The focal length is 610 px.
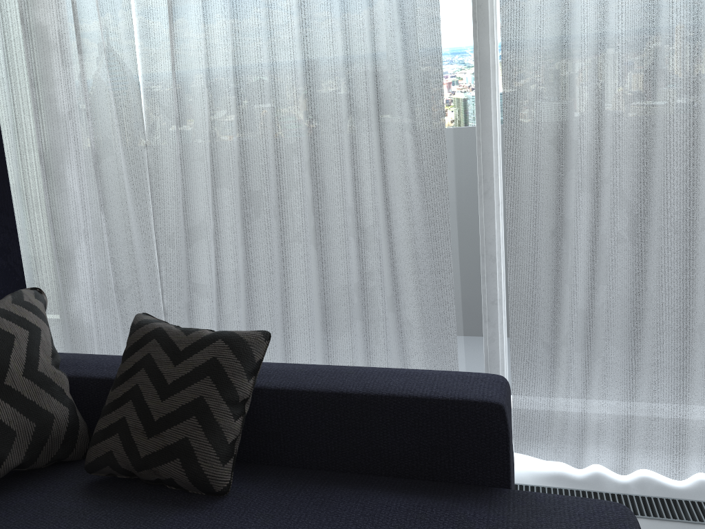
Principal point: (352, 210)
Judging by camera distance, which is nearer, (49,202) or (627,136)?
(627,136)

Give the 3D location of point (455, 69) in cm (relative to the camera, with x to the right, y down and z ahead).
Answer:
(34, -47, 204)

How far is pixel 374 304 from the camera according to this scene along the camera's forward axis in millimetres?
2120

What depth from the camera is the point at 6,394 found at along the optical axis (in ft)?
4.88

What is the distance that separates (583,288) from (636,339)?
21cm

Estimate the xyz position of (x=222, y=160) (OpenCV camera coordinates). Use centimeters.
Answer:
(-47, -18, 221)

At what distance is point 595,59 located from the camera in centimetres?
177

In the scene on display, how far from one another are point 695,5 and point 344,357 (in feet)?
5.08

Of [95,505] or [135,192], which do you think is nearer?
[95,505]

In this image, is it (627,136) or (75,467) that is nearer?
(75,467)

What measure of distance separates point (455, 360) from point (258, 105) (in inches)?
43.9

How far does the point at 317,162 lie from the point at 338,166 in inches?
3.5

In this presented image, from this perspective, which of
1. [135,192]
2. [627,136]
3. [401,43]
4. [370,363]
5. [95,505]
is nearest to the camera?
[95,505]

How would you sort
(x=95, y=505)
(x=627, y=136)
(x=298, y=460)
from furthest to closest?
(x=627, y=136) > (x=298, y=460) > (x=95, y=505)

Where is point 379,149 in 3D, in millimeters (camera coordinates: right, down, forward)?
(89, -200, 1992)

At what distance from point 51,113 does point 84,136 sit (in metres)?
0.16

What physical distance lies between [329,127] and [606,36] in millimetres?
901

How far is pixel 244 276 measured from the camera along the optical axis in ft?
7.22

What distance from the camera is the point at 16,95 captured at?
239 cm

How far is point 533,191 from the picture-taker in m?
1.90

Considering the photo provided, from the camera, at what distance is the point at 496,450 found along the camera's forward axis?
1394 millimetres

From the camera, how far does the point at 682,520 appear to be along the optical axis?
169 centimetres

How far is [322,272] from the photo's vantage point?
83.0 inches
